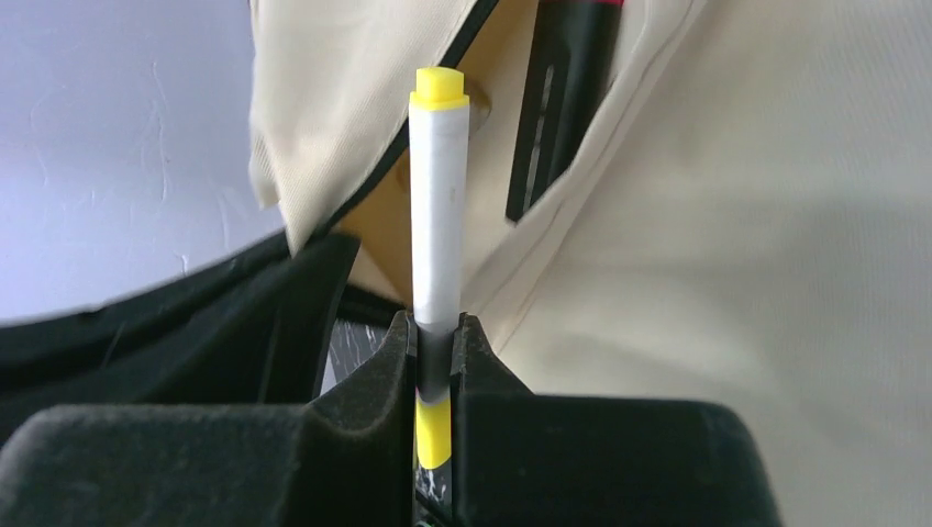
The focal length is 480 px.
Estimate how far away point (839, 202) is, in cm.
11.2
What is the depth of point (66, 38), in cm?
51.0
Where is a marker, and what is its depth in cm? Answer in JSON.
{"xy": [437, 107], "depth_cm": 9.3}
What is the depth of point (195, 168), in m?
0.597
